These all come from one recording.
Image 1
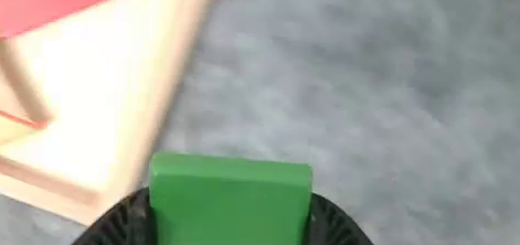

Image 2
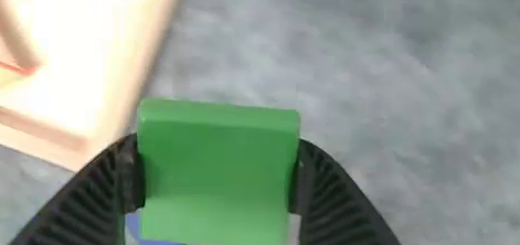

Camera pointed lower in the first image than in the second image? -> No.
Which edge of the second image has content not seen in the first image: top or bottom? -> Bottom.
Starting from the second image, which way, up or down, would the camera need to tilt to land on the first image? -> Up.
